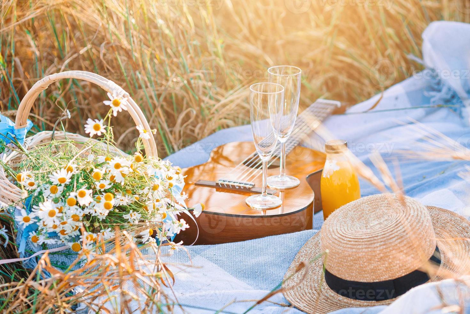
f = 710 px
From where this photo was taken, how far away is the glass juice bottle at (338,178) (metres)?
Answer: 1.501 metres
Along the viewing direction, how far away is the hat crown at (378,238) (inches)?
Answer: 45.2 inches
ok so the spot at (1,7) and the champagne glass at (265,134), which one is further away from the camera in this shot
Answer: the spot at (1,7)
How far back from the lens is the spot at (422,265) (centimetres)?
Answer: 113.3 centimetres
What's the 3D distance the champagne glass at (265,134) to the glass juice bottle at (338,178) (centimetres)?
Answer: 26.2 centimetres
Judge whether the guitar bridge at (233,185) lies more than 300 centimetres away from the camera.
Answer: no
